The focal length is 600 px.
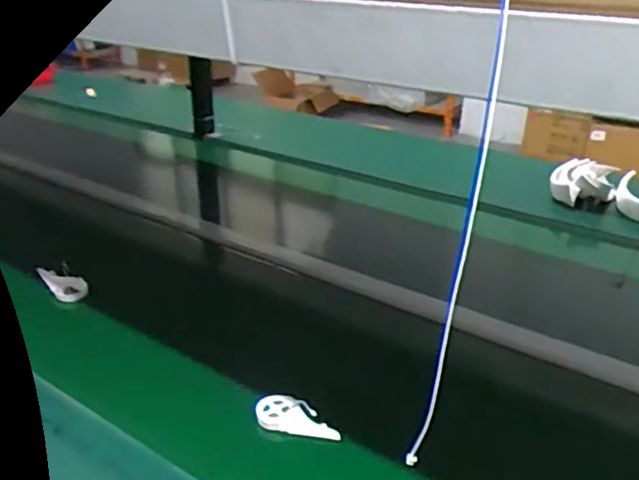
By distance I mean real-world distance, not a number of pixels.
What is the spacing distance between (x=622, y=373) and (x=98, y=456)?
61.2cm

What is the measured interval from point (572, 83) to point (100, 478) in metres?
0.540

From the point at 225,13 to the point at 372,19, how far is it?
0.375 feet

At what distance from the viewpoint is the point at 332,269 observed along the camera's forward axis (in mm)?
972

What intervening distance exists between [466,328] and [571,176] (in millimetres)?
553

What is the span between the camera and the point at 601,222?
118.1cm

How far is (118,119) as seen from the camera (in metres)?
2.084

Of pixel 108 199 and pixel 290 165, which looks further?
pixel 290 165

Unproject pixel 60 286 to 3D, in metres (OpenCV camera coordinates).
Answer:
(-0.399, 0.072, 0.930)

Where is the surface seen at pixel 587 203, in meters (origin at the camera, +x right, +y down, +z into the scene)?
(0.546, -0.075, 1.228)

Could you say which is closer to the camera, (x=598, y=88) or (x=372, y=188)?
(x=598, y=88)

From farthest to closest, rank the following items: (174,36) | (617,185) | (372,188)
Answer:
(372,188)
(617,185)
(174,36)

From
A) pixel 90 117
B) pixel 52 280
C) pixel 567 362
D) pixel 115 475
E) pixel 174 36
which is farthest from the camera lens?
pixel 90 117

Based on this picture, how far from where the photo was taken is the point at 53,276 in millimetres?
944

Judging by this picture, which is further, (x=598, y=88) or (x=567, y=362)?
(x=567, y=362)

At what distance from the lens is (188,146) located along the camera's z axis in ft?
5.939

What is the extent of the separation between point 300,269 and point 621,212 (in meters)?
0.650

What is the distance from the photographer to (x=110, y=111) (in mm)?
2128

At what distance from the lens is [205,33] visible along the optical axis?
1.278 ft

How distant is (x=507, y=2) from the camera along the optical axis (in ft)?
0.834

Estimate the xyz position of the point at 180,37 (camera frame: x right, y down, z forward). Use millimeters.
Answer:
(-89, -129, 383)

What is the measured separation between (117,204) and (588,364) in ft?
3.166

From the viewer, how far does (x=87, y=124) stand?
2.076 metres
